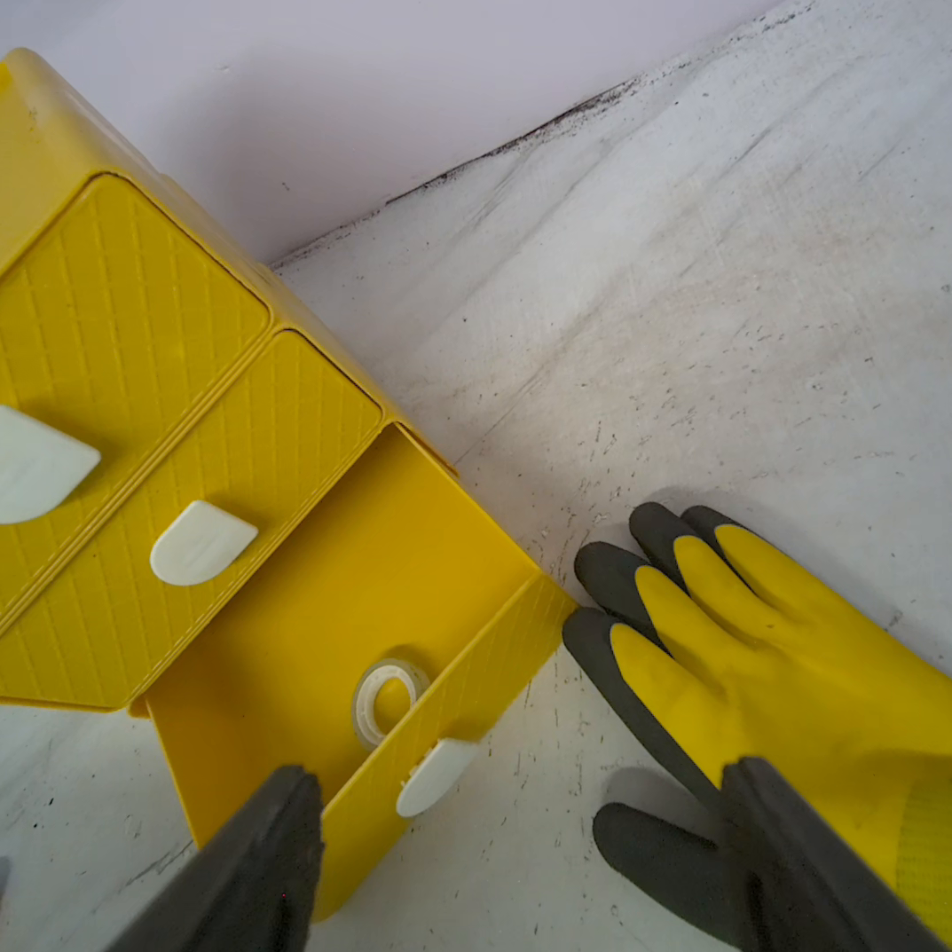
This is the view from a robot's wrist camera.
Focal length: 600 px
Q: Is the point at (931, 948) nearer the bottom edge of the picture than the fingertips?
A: Yes.
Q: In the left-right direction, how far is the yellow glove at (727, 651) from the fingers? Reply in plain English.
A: 8.3cm to the right, approximately.
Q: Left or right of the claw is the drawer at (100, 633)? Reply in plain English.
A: It's left for the drawer at (100, 633).
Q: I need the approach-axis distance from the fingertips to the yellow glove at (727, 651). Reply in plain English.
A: About 11.5cm.
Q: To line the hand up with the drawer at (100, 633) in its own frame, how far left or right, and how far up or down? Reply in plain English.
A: Shift 17.8cm to the left and 9.1cm down.
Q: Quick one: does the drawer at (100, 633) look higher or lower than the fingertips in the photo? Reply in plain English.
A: The drawer at (100, 633) is higher in the photo.
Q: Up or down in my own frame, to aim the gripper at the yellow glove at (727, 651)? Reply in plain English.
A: Move down.
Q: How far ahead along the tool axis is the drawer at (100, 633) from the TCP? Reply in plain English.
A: 13.2cm from the fingertips.
